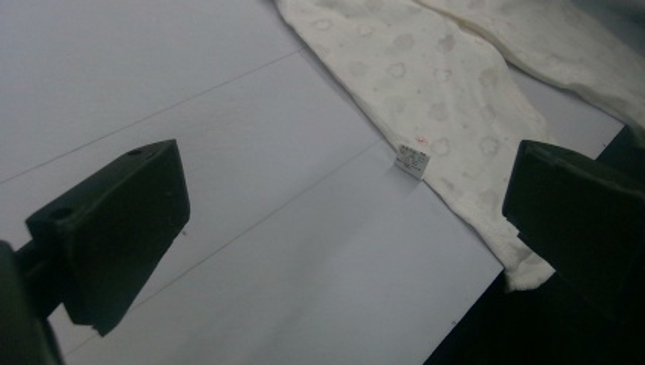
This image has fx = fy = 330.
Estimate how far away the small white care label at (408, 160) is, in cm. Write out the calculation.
Physical size ≈ 1.7 cm
Opposite edges: (398, 156), (424, 167)
Apparent size = √((424 − 398)² + (167 − 156)²) = 28 px
Depth = focal length × physical size / apparent size = 330 × 1.7 / 28 = 20.0 cm
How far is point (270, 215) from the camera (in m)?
0.181
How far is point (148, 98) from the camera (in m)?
0.202
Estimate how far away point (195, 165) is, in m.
0.187
